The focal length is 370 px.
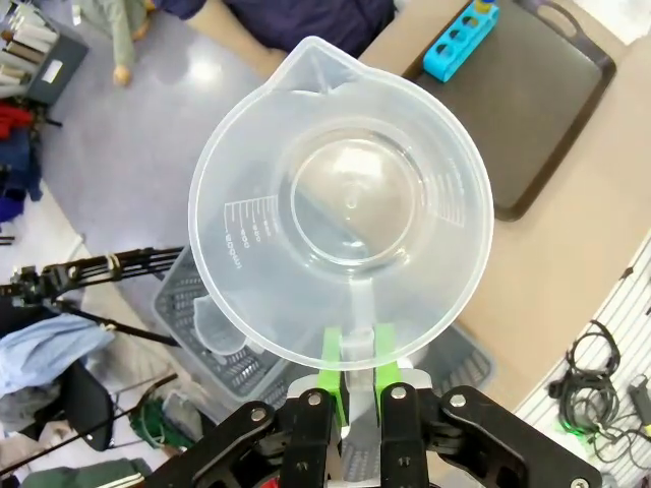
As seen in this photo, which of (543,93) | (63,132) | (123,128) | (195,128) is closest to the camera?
(543,93)

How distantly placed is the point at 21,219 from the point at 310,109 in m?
3.132

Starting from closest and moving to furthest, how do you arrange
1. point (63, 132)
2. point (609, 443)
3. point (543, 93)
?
point (543, 93), point (609, 443), point (63, 132)

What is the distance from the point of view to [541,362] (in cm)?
53.2

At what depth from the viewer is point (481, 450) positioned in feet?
0.295

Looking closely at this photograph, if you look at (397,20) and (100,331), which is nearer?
(397,20)

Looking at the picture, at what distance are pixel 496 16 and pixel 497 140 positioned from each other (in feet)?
0.757

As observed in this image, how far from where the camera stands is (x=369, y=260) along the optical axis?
17.3 cm

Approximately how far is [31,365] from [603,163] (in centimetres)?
213.0

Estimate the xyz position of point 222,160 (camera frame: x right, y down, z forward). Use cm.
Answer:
(-3.3, -2.8, 11.1)

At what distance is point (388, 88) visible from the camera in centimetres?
10.1

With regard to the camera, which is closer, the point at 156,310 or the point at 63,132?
the point at 156,310

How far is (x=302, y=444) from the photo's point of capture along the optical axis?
3.41 inches

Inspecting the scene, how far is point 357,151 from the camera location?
0.506 feet

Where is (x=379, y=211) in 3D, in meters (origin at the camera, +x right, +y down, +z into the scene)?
(0.023, -0.017, 0.165)

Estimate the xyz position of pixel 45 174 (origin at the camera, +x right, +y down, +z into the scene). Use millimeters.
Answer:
(-2029, -544, 2060)

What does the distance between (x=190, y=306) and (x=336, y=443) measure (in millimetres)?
602

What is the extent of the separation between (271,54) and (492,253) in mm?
583

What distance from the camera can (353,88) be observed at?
0.357 ft

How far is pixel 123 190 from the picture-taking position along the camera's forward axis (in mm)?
1838

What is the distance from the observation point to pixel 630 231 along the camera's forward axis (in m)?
0.486

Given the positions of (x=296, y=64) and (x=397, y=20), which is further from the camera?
(x=397, y=20)

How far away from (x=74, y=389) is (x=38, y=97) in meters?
1.964
